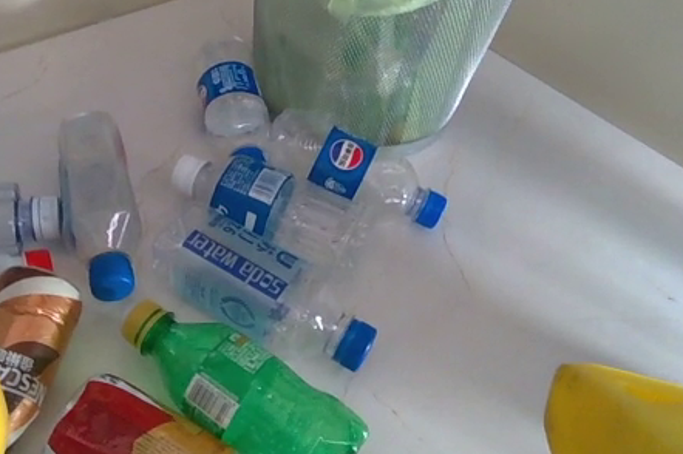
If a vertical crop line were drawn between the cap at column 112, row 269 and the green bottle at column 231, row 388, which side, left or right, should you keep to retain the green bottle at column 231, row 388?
right
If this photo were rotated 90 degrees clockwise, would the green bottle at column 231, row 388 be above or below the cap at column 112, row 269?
below
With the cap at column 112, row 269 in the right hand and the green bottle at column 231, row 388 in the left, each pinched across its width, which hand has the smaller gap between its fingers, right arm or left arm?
right arm
